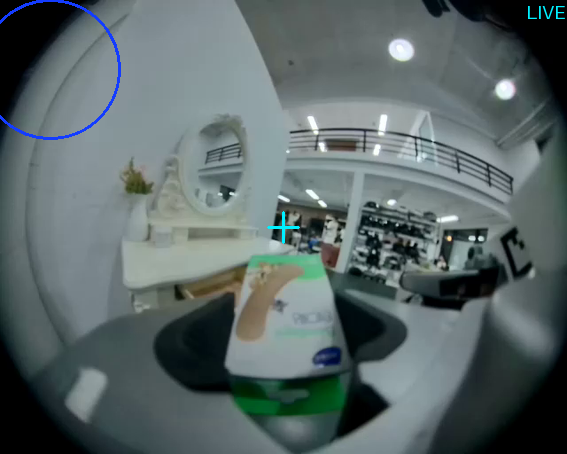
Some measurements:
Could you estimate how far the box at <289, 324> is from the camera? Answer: It's 0.07 m away.
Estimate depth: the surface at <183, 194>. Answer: About 0.61 m.
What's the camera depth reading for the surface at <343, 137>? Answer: Depth: 2.98 m.
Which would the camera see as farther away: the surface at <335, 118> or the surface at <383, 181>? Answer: It would be the surface at <335, 118>.
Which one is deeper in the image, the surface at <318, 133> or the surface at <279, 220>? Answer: The surface at <279, 220>, I'd say.
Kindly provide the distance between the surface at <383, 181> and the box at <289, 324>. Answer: They're about 3.74 m apart.
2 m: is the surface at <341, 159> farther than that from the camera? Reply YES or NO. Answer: YES
